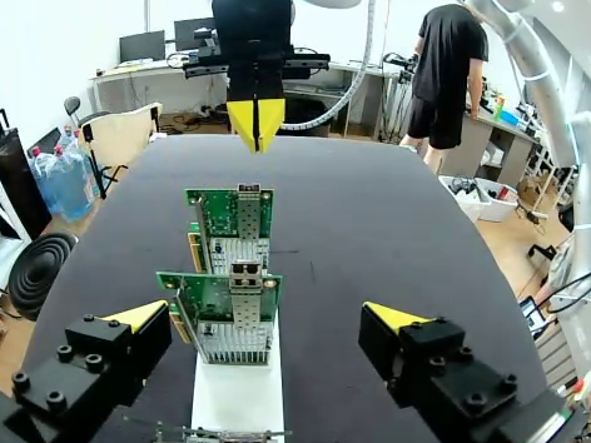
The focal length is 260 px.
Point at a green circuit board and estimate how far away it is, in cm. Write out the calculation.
Position in the image: (233, 213)
Opposite edges: (202, 212), (272, 212)
Size in pixels = 272 − 202 = 70 px
True size ≈ 5.3 cm
Distance from the camera = focal length × true size / size in pixels = 260 × 5.3 / 70 = 19.7 cm
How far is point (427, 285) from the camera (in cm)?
29.3
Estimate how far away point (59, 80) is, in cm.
162.2
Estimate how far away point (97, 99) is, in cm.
216.1
